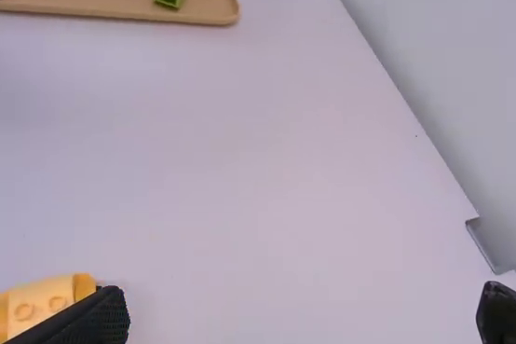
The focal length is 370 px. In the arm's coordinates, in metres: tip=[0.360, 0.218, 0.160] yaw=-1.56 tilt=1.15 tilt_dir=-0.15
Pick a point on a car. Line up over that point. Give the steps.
Car: pixel (42, 305)
Where the gripper would land: below the picture
Offset right in the picture: about -0.105 m
Offset up in the picture: about 0.038 m
Picture right, in the arm's axes = (cos(yaw), sin(yaw)) = (cos(-1.56), sin(-1.56)) = (0.011, -1.000)
Picture up, in the arm's axes = (-sin(yaw), cos(yaw)) = (1.000, 0.011)
Move = offset right * picture right + offset up * picture up = -0.105 * (0.011, -1.000) + 0.038 * (1.000, 0.011) = (0.037, 0.105) m
Goal = tip + move = (0.360, 0.218) + (0.037, 0.105) = (0.397, 0.323) m
Distance to move = sqrt(0.037^2 + 0.105^2) = 0.111 m
Lined up before the move (within 0.02 m)? 0.111 >= 0.02, so no
